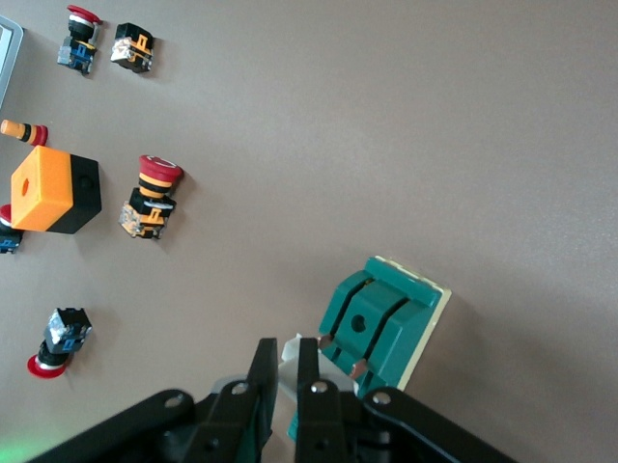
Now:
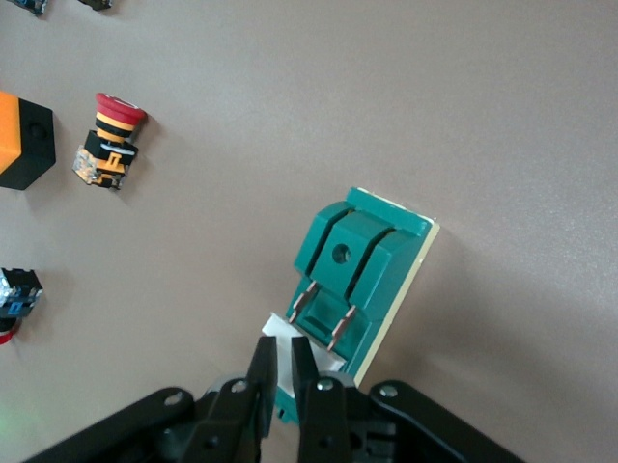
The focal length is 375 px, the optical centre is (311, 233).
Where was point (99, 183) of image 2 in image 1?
[142, 235]
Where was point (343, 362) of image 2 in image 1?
hidden
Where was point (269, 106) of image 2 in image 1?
[294, 170]
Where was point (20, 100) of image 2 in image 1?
[71, 156]
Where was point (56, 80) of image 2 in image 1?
[101, 134]
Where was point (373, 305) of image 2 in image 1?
[387, 372]
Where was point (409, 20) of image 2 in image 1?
[420, 99]
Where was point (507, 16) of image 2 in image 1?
[508, 101]
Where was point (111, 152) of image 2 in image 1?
[152, 208]
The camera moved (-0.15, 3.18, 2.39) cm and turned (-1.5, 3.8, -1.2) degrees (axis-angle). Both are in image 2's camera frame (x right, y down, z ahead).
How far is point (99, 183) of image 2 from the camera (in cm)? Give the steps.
Same point in image 1: (142, 235)
Lens distortion: small
Corrected for the turn = (142, 235) rotated by (1.5, -3.8, 1.2) degrees = (111, 221)
Shift in y = 221 - 183 = 38 px
Pixels from centre = 221 - 233 = -12 px
Depth = (focal length * move down - pixels from centre * move ahead) / shift = (375 * 3.18 - (-12) * 2.39) / 38 = (1192.5 - (-28.68)) / 38 = 1221.18 / 38 = 32.1 cm
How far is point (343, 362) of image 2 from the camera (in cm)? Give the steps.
Same point in image 1: hidden, so can't triangulate
Estimated depth ~ 16.8 cm
